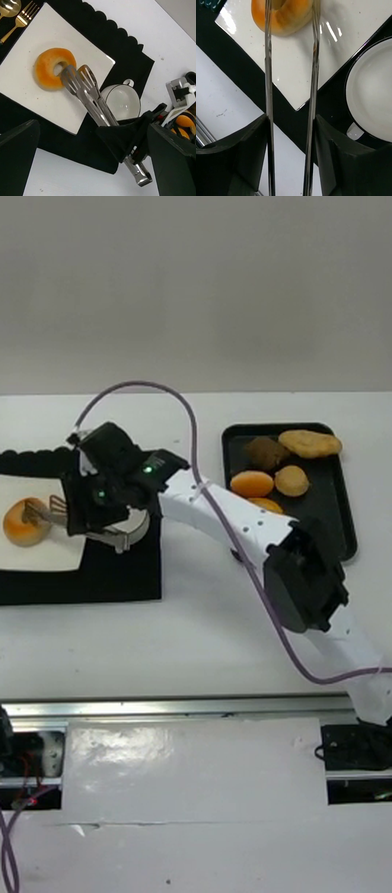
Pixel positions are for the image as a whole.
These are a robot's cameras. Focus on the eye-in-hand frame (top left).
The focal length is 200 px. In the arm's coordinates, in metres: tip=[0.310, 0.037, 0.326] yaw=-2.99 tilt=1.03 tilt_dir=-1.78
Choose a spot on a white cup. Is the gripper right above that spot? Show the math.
White cup: at (121, 100)
Spot straight below the gripper: (22, 116)
Gap right in the image ~ 0.240 m
Gap up in the image ~ 0.043 m
Image right, in the arm's axes = (cos(yaw), sin(yaw)) = (cos(-2.99), sin(-2.99)) = (-0.989, -0.151)
Image up, in the arm's axes = (-sin(yaw), cos(yaw)) = (0.151, -0.989)
Move = gap right * image right + gap up * image up = 0.240 * (-0.989, -0.151) + 0.043 * (0.151, -0.989) = (-0.231, -0.079) m
New position = tip + move = (0.310, 0.037) + (-0.231, -0.079) = (0.079, -0.042) m
Distance to move = sqrt((-0.231)**2 + (-0.079)**2) = 0.244 m
Lined up (within 0.02 m)? 0.244 >= 0.02, so no
